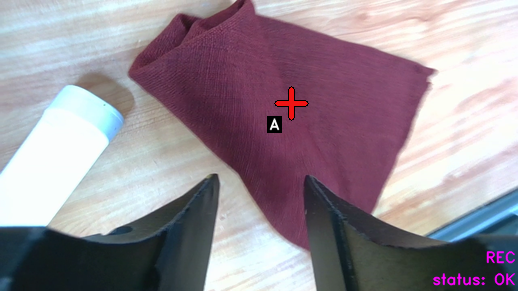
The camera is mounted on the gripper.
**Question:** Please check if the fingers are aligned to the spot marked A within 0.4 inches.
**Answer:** no

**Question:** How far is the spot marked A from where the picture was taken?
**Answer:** 6.9 inches

